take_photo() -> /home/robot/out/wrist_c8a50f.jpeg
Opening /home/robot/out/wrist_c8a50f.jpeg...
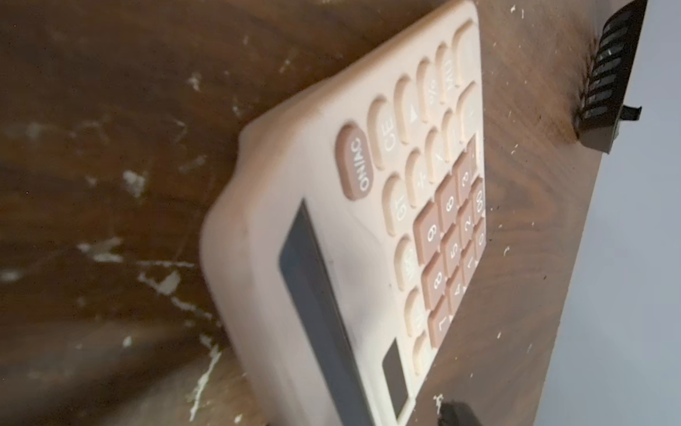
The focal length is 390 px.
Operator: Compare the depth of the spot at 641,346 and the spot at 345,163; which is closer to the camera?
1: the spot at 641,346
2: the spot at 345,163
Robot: 2
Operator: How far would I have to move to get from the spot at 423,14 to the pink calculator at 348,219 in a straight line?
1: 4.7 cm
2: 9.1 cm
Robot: 2
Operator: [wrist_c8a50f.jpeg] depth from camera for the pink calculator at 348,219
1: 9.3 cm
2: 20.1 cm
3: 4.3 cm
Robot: 1
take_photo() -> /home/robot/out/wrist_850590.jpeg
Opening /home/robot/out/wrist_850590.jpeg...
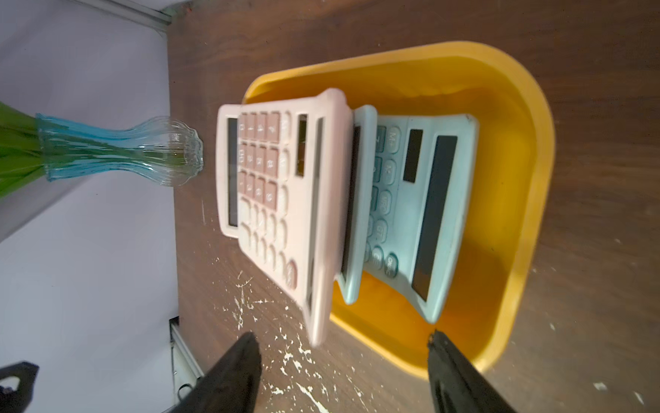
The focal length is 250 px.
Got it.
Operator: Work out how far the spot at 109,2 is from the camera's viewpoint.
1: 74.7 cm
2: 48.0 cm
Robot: 2
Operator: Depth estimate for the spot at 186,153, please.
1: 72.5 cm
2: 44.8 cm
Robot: 2
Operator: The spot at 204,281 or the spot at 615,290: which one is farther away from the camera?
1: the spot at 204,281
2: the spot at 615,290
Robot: 1
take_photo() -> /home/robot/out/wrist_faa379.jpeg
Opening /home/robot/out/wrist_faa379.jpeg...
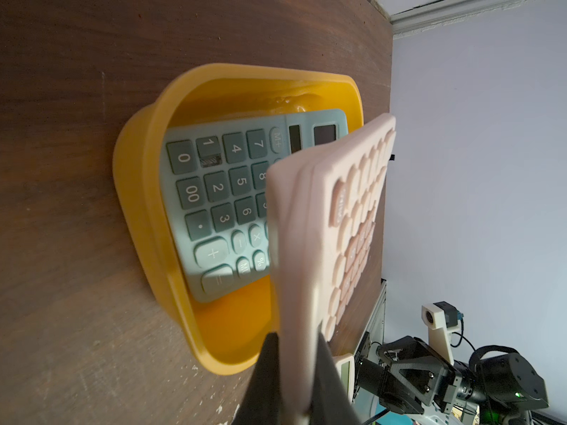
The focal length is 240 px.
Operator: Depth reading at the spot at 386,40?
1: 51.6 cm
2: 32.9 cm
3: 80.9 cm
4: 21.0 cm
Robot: 1
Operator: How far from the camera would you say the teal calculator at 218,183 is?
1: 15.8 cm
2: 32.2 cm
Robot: 1
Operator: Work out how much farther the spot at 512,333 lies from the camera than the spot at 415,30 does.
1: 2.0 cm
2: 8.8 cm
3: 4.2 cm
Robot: 2
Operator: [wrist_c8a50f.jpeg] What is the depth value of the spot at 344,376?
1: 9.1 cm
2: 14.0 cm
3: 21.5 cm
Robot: 1
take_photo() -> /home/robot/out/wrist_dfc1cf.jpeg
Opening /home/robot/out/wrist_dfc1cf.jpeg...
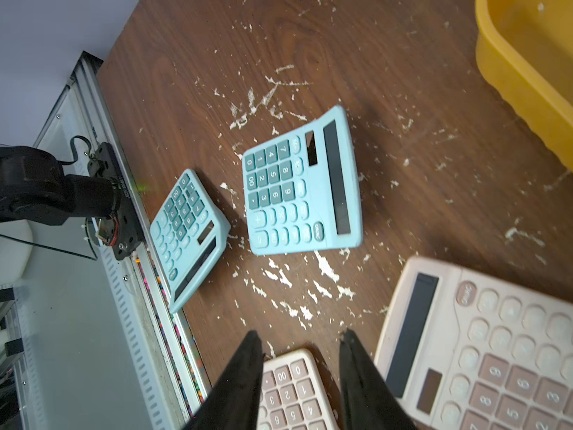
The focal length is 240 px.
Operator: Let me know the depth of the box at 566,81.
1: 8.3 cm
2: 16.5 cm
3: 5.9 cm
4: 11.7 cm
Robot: 2
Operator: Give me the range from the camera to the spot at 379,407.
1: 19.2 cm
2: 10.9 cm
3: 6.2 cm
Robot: 3
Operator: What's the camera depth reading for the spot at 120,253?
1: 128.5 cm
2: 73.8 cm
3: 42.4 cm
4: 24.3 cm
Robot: 3
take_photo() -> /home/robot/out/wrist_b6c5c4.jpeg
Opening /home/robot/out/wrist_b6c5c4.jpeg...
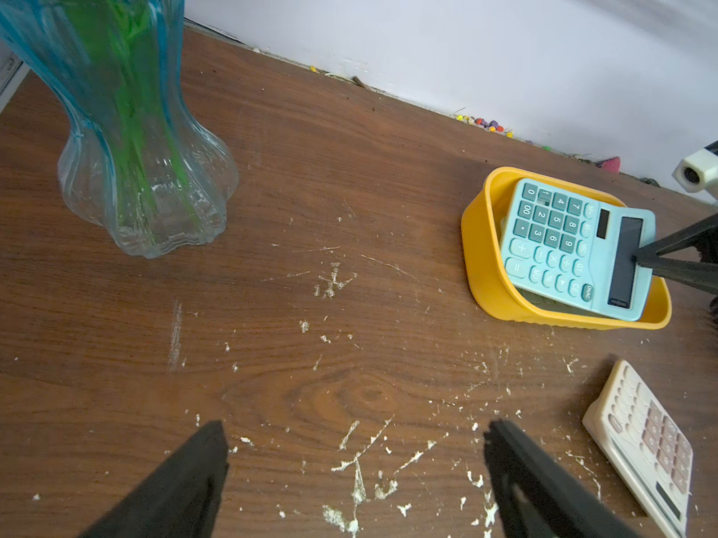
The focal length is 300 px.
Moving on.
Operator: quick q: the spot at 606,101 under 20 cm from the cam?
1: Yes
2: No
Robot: 2
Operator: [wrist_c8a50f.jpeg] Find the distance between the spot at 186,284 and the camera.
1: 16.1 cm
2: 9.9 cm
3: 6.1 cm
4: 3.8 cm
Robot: 2
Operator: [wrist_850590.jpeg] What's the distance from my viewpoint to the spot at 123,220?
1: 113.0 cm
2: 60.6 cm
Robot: 2
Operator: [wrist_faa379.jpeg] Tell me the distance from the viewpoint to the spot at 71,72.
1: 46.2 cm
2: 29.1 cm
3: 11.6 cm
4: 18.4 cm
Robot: 3
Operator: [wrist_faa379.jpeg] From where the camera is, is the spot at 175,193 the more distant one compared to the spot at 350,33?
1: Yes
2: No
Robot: 2
